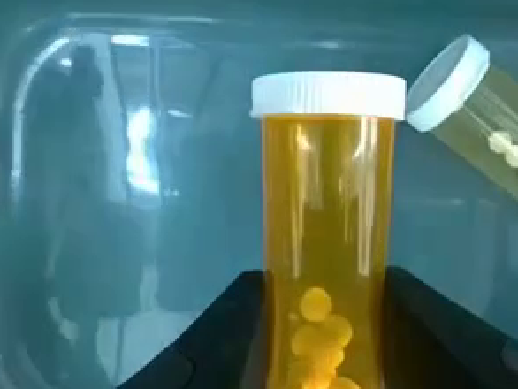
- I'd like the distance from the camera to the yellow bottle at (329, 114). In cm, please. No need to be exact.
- 9cm.
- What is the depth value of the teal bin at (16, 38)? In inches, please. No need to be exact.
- 6in.
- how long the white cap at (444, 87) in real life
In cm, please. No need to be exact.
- 3cm.
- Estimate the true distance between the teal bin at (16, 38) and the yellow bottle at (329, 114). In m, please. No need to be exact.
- 0.10m.
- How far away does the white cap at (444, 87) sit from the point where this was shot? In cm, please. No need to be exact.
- 15cm.
